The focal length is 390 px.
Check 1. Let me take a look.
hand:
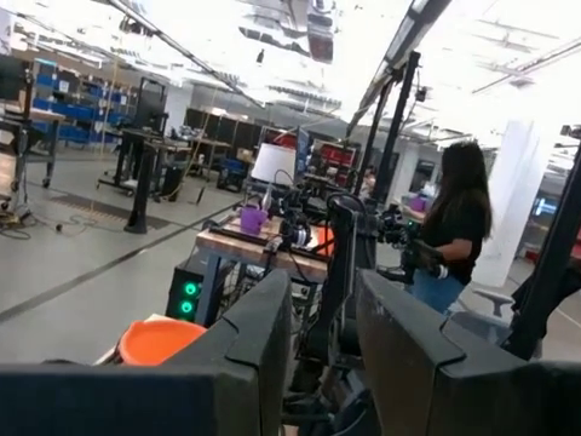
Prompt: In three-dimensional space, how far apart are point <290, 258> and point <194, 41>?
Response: It's about 5.0 metres.

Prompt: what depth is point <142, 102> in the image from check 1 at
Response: That's 5.8 metres.

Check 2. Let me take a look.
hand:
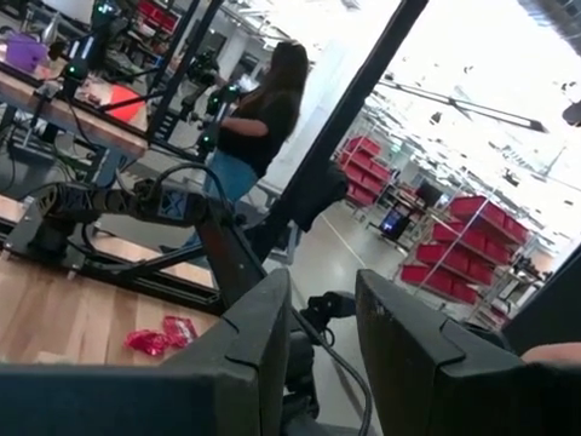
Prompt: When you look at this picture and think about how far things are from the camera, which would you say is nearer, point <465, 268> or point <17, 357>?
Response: It's point <17, 357>.

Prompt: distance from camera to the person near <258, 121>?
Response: It's 2.0 metres away.

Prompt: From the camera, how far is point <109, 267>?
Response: Its depth is about 0.8 metres.

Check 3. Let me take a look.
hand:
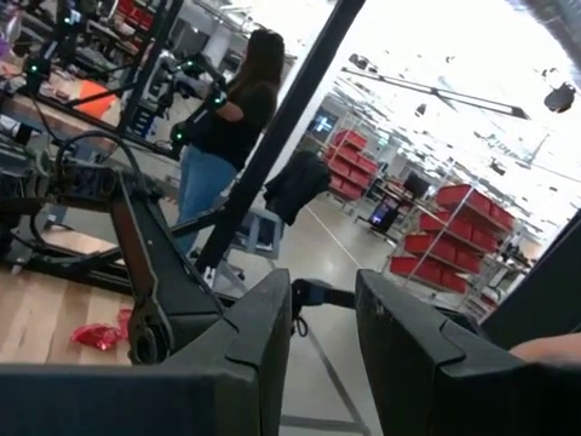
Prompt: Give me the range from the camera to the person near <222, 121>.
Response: It's roughly 1.9 metres from the lens.

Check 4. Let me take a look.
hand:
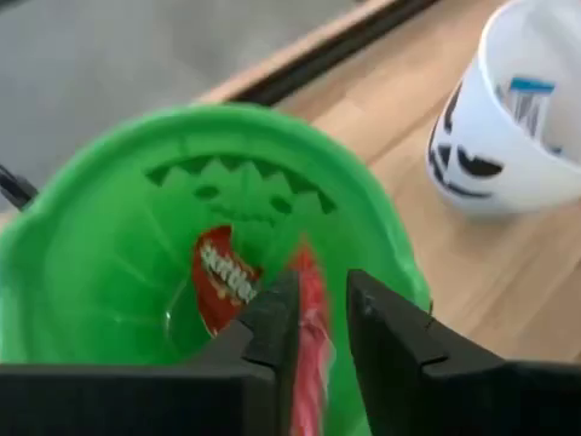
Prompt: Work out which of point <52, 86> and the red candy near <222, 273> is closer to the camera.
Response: The red candy near <222, 273> sits closer.

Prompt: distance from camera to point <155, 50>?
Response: Depth: 1.4 metres.

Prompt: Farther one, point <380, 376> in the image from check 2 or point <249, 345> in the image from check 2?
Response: Point <380, 376> in the image from check 2 is the farther one.

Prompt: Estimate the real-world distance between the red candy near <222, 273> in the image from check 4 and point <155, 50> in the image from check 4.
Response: ~1.4 metres

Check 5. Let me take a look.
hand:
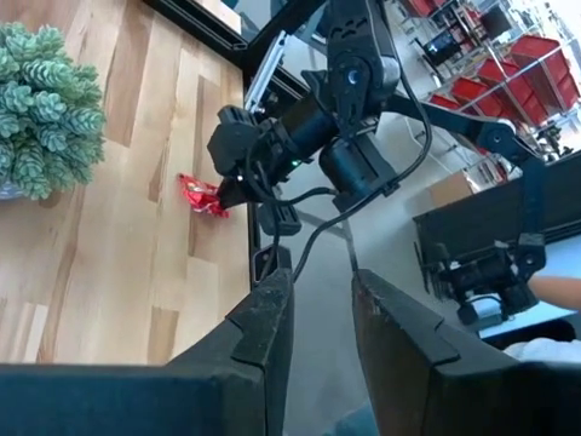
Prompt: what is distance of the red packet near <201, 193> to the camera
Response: Close to 0.5 metres.

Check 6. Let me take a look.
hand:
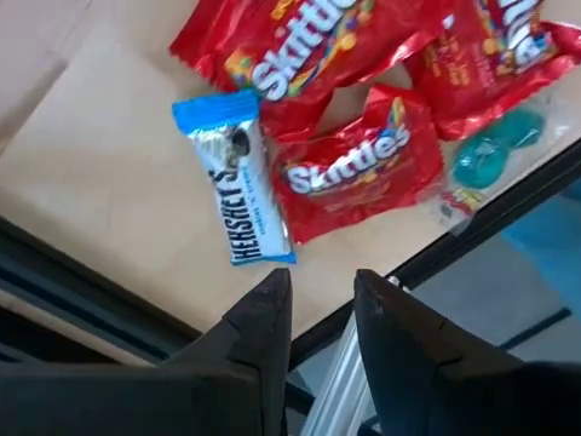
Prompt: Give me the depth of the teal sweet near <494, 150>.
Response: It's about 0.2 metres away.

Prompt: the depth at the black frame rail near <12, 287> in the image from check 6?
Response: 0.2 metres.

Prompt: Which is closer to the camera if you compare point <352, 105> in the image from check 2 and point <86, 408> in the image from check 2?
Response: Point <86, 408> in the image from check 2 is in front.

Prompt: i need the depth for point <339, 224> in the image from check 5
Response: About 2.5 metres.

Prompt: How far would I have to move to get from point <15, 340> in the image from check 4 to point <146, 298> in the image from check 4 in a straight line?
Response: Approximately 0.1 metres.

